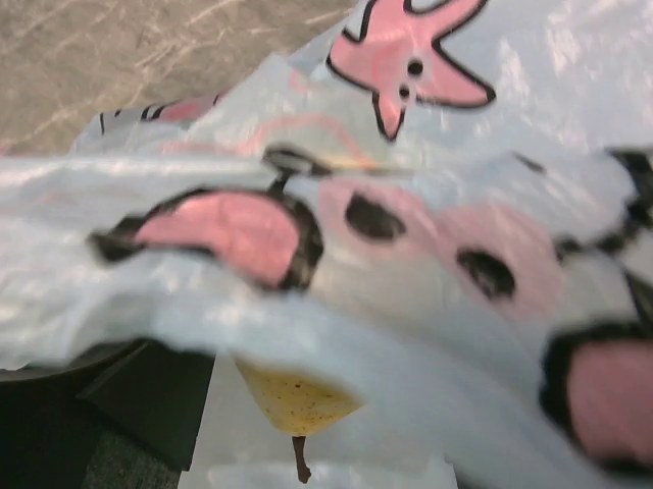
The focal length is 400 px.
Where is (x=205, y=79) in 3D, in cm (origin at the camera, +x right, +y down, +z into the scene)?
(-10.0, -12.7, 30.9)

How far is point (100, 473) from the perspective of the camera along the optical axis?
0.07 metres

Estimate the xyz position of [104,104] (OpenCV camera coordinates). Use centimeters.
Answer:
(-19.3, -11.6, 33.3)

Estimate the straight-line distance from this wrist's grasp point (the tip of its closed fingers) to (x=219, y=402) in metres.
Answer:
0.17

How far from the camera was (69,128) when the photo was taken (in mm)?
339

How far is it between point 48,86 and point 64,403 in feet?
1.30

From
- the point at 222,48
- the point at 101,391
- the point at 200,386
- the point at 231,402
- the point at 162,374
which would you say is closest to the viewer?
the point at 101,391

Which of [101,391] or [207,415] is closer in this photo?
[101,391]

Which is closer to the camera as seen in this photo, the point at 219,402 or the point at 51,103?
the point at 219,402

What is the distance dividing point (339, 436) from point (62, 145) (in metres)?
0.32

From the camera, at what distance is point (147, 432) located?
0.289ft

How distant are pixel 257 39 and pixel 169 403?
282 mm

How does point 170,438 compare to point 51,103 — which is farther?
point 51,103

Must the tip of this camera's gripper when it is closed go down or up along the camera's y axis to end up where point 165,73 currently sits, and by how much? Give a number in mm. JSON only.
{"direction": "up", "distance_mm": 155}

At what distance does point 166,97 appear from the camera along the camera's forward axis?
0.32 m

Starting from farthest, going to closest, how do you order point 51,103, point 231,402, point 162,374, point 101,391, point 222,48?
1. point 51,103
2. point 222,48
3. point 231,402
4. point 162,374
5. point 101,391

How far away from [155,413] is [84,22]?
39.4 cm

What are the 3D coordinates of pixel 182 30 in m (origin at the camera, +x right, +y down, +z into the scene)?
(-0.124, -0.173, 0.322)

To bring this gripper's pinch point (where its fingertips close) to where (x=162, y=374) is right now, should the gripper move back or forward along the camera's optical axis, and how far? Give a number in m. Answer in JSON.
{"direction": "back", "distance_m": 0.054}

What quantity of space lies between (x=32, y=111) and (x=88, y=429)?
1.297 feet

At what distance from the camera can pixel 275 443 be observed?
25.4cm

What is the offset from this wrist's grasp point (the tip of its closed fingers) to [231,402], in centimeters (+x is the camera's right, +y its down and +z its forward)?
(-6.4, 8.9, 11.8)

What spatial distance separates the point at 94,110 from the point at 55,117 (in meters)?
0.04

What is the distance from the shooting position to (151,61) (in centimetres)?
32.6

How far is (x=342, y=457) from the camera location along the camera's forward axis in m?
0.24

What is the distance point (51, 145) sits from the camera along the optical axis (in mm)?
342

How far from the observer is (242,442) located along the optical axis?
0.26 metres
